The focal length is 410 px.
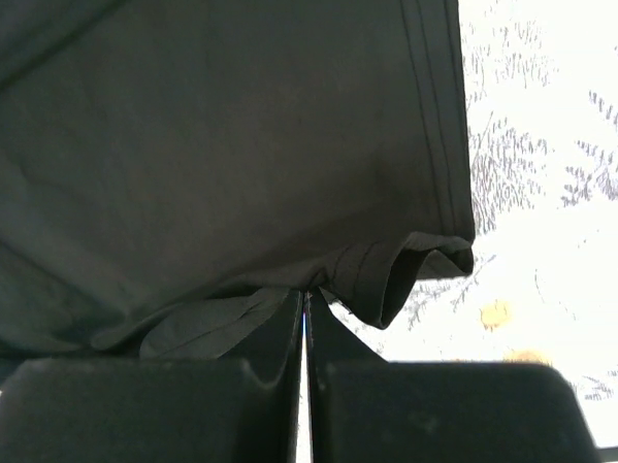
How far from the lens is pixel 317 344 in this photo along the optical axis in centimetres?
8.8

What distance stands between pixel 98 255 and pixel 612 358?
304mm

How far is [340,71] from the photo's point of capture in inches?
7.37

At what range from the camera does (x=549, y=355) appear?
8.70 inches

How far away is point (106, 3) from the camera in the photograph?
0.195 metres

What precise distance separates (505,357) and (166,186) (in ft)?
0.700

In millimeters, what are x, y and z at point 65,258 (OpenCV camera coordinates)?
(-158, 17, 260)

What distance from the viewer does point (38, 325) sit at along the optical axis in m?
0.290

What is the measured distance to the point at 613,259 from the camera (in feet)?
0.640

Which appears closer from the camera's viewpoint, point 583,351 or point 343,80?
point 343,80

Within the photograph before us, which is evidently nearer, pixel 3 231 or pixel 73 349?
pixel 3 231

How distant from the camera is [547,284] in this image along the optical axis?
0.676ft

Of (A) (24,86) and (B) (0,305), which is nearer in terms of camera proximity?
(A) (24,86)

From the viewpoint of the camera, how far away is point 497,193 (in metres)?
0.194

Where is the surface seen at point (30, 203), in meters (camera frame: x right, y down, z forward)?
(-0.173, -0.017, 0.249)

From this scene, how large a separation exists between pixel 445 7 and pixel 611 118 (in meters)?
0.086

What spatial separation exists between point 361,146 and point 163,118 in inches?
4.10
